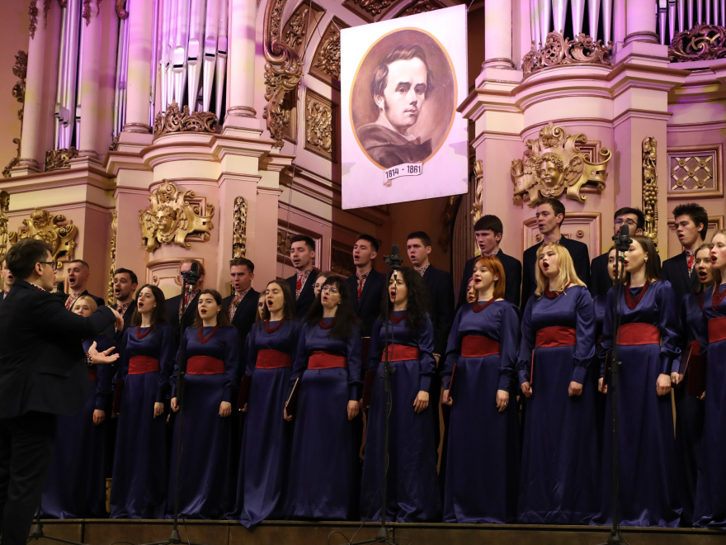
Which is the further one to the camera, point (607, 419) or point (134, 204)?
point (134, 204)

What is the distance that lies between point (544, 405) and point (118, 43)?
17.0 feet

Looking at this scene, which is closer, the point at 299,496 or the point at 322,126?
the point at 299,496

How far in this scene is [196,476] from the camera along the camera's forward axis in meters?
5.68

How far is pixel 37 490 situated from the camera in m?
3.75

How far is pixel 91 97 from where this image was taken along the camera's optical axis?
8355 millimetres

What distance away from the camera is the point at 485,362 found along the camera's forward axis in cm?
498

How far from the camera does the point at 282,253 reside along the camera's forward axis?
7.84 m

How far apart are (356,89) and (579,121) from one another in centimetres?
193

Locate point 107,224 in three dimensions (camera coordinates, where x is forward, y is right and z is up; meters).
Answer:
(8.15, -1.91, 0.36)

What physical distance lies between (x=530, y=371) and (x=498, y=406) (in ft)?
0.71

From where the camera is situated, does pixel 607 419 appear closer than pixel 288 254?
Yes

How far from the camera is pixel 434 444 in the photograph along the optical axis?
16.8 ft

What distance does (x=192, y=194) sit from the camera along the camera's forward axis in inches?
290

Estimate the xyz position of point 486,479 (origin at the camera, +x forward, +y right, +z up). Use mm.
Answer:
(4860, 554, -928)

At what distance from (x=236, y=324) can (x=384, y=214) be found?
3088 mm

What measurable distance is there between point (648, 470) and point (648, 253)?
0.94 metres

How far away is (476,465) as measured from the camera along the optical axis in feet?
16.0

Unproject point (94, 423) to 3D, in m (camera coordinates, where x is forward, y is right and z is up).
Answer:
(6.08, -1.50, -0.84)

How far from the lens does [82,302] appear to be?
5.99m

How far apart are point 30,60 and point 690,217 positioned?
5.62 m
